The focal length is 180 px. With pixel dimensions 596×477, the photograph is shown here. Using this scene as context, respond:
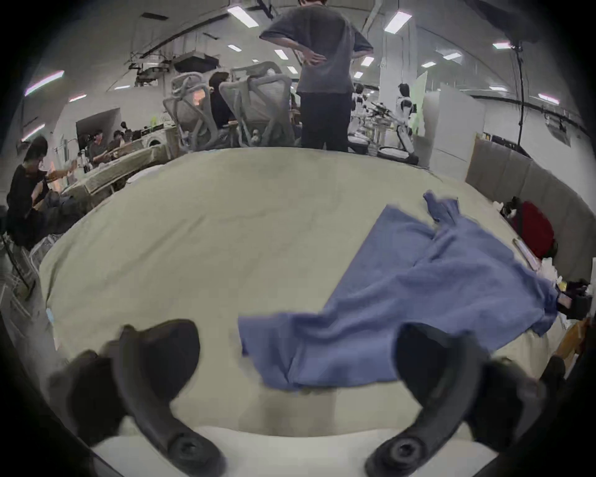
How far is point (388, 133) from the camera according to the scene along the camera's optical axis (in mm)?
2820

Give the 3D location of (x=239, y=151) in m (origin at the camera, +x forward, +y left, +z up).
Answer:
(0.865, 0.325, 0.482)

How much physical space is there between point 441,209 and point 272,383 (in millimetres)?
513

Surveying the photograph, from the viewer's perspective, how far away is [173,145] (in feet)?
5.252

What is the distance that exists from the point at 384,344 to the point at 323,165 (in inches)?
24.69

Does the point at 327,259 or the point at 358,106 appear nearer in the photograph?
the point at 327,259

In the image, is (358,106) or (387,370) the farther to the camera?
(358,106)

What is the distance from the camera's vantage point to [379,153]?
2.523 metres

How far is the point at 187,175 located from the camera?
1.843ft

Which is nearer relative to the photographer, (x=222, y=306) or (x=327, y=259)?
(x=222, y=306)

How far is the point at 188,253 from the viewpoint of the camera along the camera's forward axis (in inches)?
9.35

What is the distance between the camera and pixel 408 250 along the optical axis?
256 millimetres

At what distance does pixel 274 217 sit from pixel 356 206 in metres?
0.185

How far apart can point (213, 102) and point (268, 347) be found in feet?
5.297

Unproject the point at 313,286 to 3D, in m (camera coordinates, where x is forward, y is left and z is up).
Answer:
(0.204, -0.018, -0.056)

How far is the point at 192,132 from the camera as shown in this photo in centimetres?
111.8

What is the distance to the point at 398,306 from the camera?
0.545 feet

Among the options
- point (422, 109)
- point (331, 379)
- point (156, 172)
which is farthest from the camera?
point (422, 109)

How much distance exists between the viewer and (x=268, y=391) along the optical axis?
11.1 centimetres

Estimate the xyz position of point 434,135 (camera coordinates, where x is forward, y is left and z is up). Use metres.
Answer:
(2.085, -2.315, 1.775)

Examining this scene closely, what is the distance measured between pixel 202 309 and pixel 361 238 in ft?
0.832

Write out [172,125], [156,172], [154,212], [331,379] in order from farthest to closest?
1. [172,125]
2. [156,172]
3. [154,212]
4. [331,379]

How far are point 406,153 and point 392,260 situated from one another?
306.1 cm
